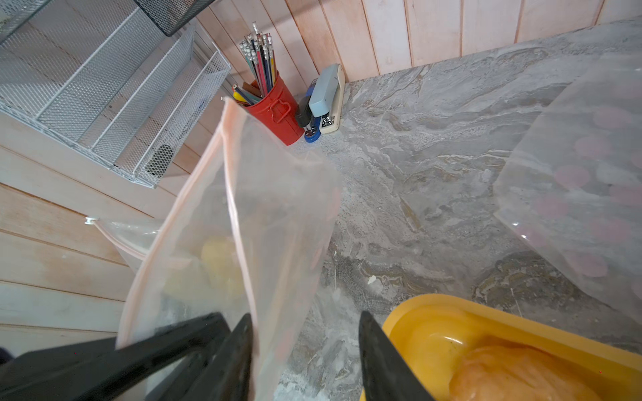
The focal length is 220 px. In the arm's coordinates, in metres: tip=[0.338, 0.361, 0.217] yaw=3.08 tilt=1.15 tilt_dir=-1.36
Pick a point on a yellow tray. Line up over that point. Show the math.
Yellow tray: at (435, 327)
Going straight down, the gripper lands at: (406, 352)
Offset right in the picture ≈ 0.035 m
Offset up in the picture ≈ 0.018 m
Picture right, in the arm's axes = (cos(yaw), sin(yaw)) = (cos(3.08), sin(3.08)) = (-0.998, 0.062)
Picture up, in the arm's axes = (-sin(yaw), cos(yaw)) = (-0.062, -0.998)
Move = offset right × picture right + offset up × picture up = 0.035 × (-0.998, 0.062) + 0.018 × (-0.062, -0.998) = (-0.036, -0.016) m
New position = tip + move = (0.338, 0.361) + (-0.036, -0.016) = (0.302, 0.345) m
Length of the move = √((-0.036)² + (-0.016)²) = 0.039 m
Lined up already (within 0.02 m)? 0.039 ≥ 0.02, so no
